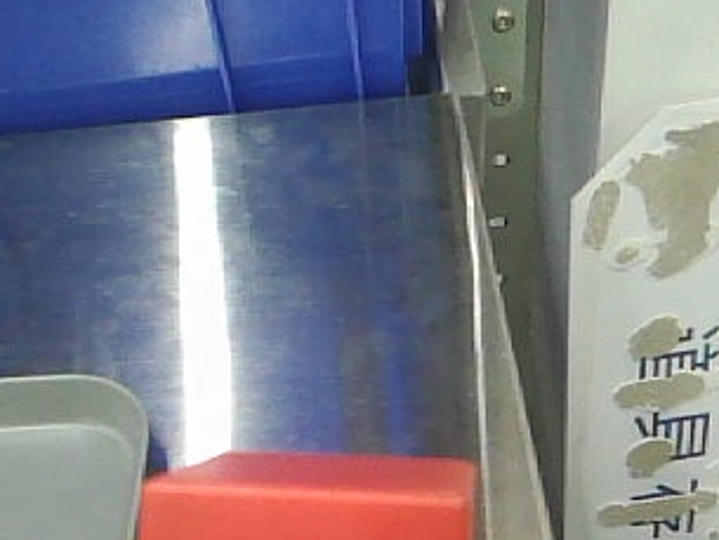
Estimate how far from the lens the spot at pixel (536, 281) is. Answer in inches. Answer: Approximately 35.7 inches.
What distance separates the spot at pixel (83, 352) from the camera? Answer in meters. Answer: Approximately 0.454 meters.
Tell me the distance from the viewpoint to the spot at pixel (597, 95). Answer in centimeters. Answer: About 83.7 centimeters.
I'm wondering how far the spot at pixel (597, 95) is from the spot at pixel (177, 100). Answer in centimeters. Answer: 34.6 centimeters or so.
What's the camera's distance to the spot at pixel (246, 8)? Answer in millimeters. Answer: Close to 573 millimeters.
